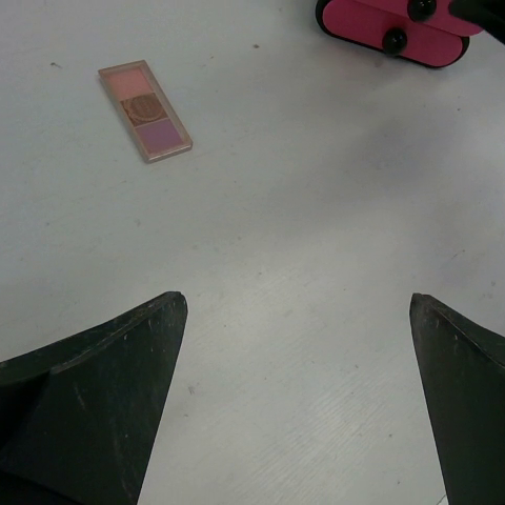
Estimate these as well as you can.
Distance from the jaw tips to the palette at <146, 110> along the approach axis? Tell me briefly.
27.5 centimeters ahead.
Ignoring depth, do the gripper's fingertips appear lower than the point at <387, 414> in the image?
No.
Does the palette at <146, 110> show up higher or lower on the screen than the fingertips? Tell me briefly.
In the shot, the palette at <146, 110> appears higher than the fingertips.
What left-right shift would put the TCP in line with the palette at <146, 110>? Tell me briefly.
That's 15.4 centimeters to the left.
